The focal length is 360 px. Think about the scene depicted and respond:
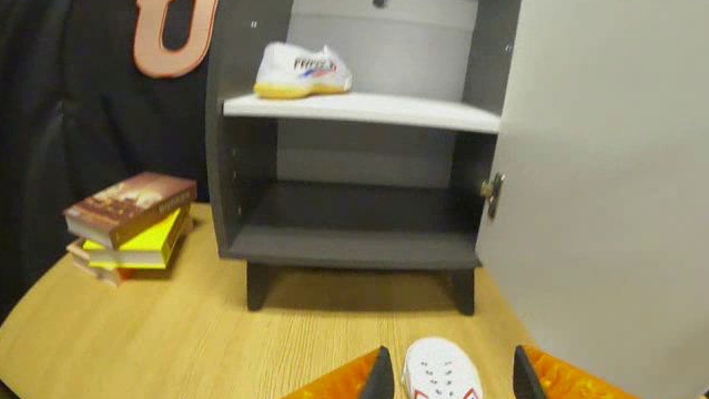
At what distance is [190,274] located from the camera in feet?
1.922

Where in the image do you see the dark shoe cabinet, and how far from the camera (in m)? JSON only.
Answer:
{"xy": [357, 233], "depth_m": 0.506}

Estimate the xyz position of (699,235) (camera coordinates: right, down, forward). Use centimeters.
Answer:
(18.0, 2.3, 12.8)

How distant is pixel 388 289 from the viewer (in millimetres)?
553

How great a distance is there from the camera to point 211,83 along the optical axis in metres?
0.361

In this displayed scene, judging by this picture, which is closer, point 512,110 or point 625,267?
point 625,267

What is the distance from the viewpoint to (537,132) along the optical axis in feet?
1.044

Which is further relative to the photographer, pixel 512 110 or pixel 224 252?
pixel 224 252

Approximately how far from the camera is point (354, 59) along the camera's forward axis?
2.031 ft

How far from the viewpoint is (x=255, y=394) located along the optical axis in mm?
359

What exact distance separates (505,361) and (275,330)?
12.16 inches

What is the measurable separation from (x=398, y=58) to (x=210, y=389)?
65.8 centimetres

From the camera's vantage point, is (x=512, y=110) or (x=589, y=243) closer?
(x=589, y=243)

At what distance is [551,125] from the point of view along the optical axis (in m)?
0.289

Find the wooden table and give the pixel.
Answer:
(158, 344)

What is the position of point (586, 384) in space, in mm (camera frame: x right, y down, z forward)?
(72, 73, 88)

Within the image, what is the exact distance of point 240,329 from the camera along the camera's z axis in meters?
0.464

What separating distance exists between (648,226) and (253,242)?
1.444ft

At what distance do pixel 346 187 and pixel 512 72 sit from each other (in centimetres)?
38.7
